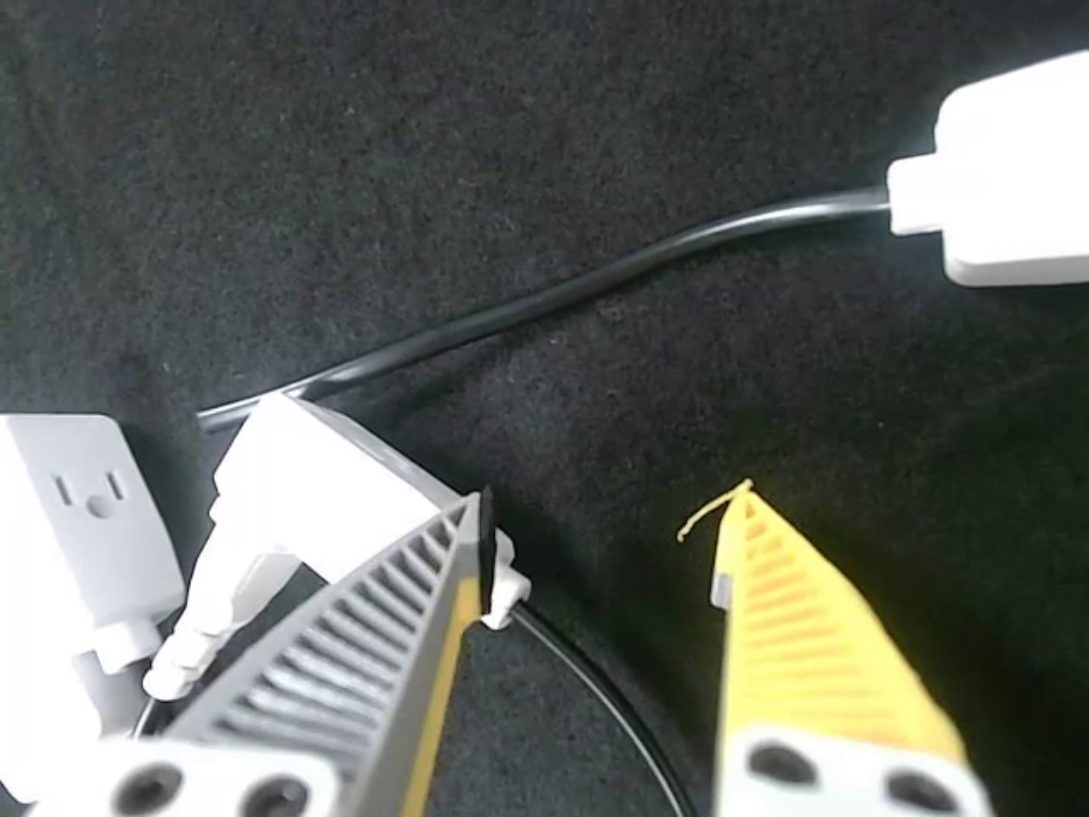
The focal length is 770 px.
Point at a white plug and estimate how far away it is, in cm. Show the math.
Position in the image: (1004, 179)
Edge pixels: (988, 80), (988, 285)
Span in the image = 285 − 80 = 205 px
Physical span ≈ 3.0 cm
Distance from the camera = focal length × physical span ÷ span in the image = 770 × 3.0 ÷ 205 = 11.3 cm
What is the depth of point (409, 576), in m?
0.106
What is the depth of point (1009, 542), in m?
0.122
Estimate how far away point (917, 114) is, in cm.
13.6
